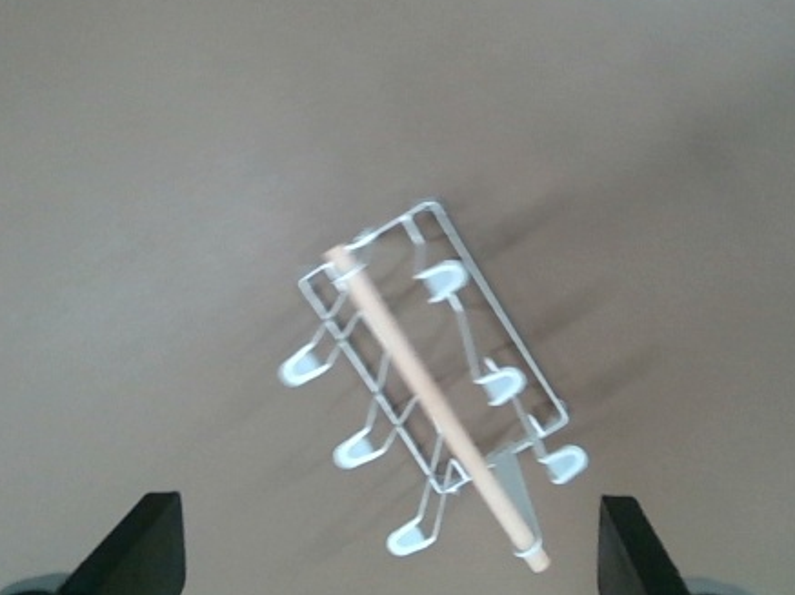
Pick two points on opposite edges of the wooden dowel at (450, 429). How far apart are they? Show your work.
Physical size ≈ 24.8 cm
Edge pixels: (334, 248), (541, 570)
Size in pixels = √((541 - 334)² + (570 - 248)²) = 383 px
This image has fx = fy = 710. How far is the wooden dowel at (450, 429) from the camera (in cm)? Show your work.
Depth = focal length × physical size / size in pixels = 710 × 24.8 / 383 = 46.0 cm
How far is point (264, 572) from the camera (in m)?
0.65
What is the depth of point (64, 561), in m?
0.64
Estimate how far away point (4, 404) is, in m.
0.62
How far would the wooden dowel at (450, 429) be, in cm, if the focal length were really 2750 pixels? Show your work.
Depth = focal length × physical size / size in pixels = 2750 × 24.8 / 383 = 178.1 cm
